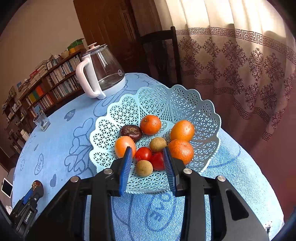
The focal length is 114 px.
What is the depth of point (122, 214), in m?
0.12
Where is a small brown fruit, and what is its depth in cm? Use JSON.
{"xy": [144, 168], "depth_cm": 14.5}
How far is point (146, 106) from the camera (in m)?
0.26
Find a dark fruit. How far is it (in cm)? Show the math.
Position in the image: (131, 131)
Endpoints: (120, 128), (142, 136)
Size in pixels = sqrt((142 - 120)^2 + (136 - 128)^2) = 23 px
Physical size ≈ 4.4 cm
Depth = focal length * physical size / size in pixels = 114 * 4.4 / 23 = 21.8 cm
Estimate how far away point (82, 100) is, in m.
0.45
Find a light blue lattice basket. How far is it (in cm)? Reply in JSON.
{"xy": [185, 103], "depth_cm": 22.0}
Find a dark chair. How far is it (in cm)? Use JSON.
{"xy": [161, 55], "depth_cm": 96.0}
